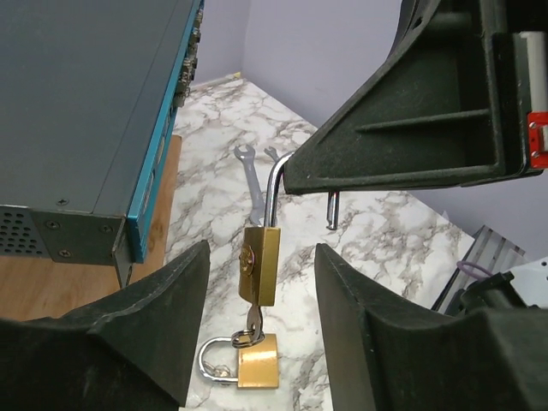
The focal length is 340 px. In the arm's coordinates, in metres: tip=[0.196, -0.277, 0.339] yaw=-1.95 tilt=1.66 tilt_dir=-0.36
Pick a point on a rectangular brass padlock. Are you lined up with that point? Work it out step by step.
Rectangular brass padlock: pixel (259, 253)
Where the gripper would land if lowered straight down: (261, 251)
Gap right in the image ≈ -0.002 m
Gap up in the image ≈ -0.011 m
Image right, in the arm's axes = (cos(yaw), sin(yaw)) = (cos(-1.95), sin(-1.95)) = (-0.370, -0.929)
Image up, in the arm's axes = (-sin(yaw), cos(yaw)) = (0.929, -0.370)
Move = gap right × image right + gap up × image up = -0.002 × (-0.370, -0.929) + (-0.011) × (0.929, -0.370) = (-0.009, 0.006) m
New position = tip + move = (0.196, -0.277) + (-0.009, 0.006) = (0.187, -0.271) m
Distance to move = √((-0.009)² + 0.006²) = 0.011 m
Lined up (within 0.02 m)? 0.011 < 0.02, so yes
